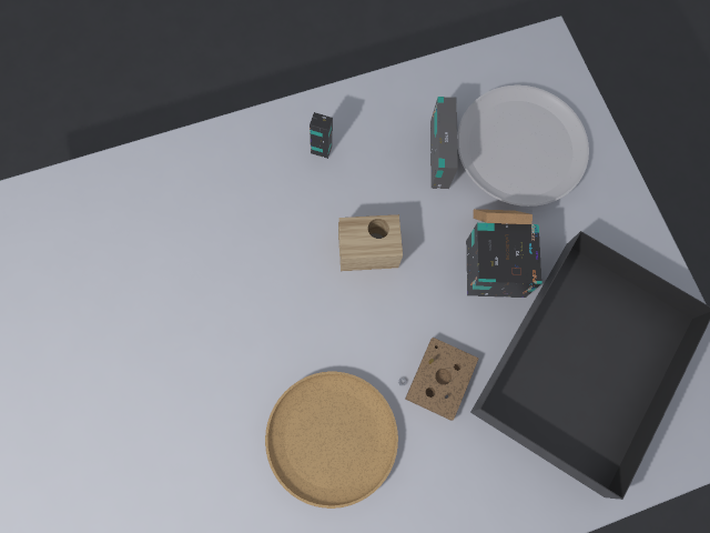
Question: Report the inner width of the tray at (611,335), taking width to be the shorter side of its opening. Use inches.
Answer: About 10 in

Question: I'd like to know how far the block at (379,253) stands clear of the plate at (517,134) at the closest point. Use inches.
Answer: About 7 in

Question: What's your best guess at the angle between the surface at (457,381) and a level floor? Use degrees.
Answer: About 1 degree

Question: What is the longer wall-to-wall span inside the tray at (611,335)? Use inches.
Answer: About 14 in

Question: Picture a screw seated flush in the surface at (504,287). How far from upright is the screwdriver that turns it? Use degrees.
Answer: About 89 degrees

